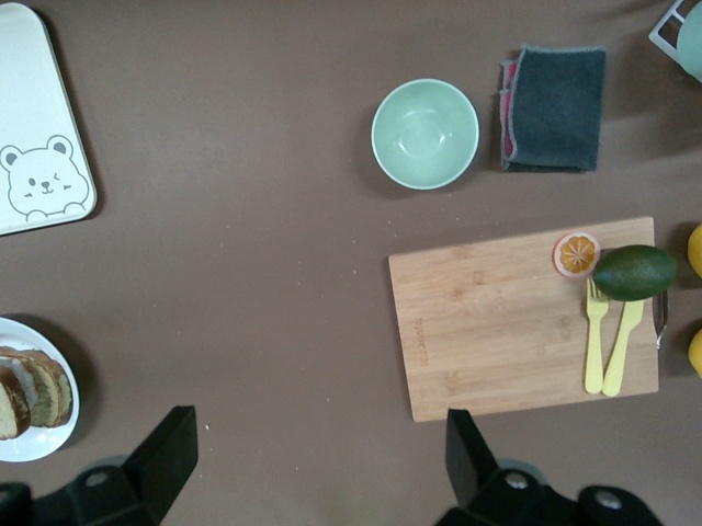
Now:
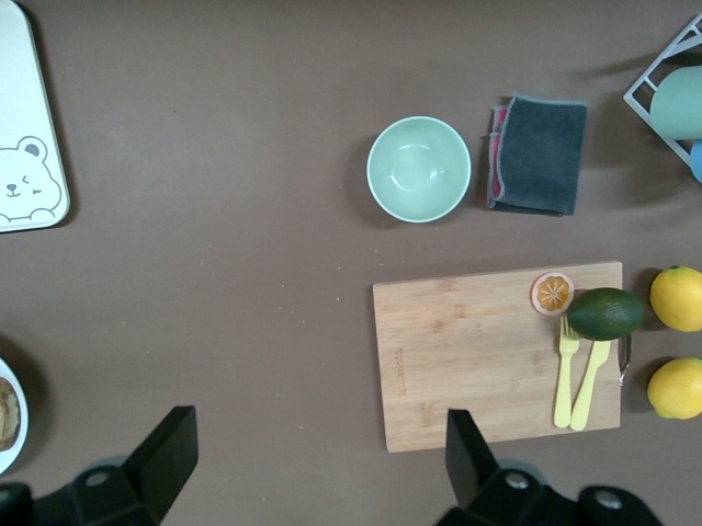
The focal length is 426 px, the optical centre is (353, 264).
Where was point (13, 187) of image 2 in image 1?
[47, 185]
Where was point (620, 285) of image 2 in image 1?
[652, 241]
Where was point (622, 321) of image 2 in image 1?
[652, 279]
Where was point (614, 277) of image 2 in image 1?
[645, 234]
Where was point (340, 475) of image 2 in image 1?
[369, 444]
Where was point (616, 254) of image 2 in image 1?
[648, 209]
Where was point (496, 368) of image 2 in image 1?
[520, 335]
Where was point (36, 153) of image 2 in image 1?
[63, 151]
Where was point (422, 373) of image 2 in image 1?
[444, 342]
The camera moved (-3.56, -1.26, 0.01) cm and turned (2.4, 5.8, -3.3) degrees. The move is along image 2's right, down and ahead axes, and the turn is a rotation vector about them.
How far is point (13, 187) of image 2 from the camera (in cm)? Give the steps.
Same point in image 1: (47, 185)
Lens distortion: small
Corrected for the turn = (47, 185) rotated by (-2.4, -5.8, 3.3) degrees = (-16, 178)
Shift in x = -16 - 13 = -29 px
Pixels from centre = -16 - 353 = -369 px
Depth = (focal length * move right - pixels from centre * move ahead) / shift = (426 * (-3.56) - (-369) * 0.01) / (-29) = (-1516.56 - (-3.69)) / (-29) = -1512.87 / (-29) = 52.2 cm
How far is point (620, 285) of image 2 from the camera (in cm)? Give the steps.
Same point in image 1: (652, 241)
Lens distortion: small
Corrected for the turn = (652, 241) rotated by (-2.4, -5.8, 3.3) degrees = (592, 275)
Shift in x = 592 - 620 = -28 px
Pixels from centre = 592 - 353 = 239 px
Depth = (focal length * move right - pixels from centre * move ahead) / shift = (426 * (-3.56) - 239 * 0.01) / (-28) = (-1516.56 - 2.39) / (-28) = -1518.95 / (-28) = 54.2 cm
